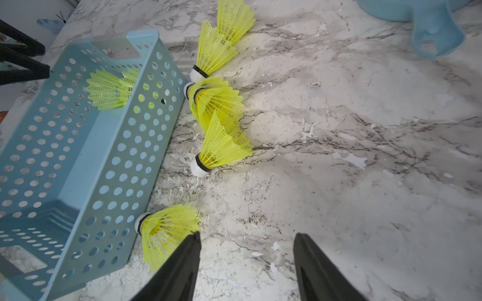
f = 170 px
Q: If this photo were flipped left to right, which half would the neon yellow shuttlecock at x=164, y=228 appear in, left or right?
a. left
b. right
A: b.
Q: Would a person facing the camera need to reach to their right to get the neon yellow shuttlecock?
a. no
b. yes
A: b.
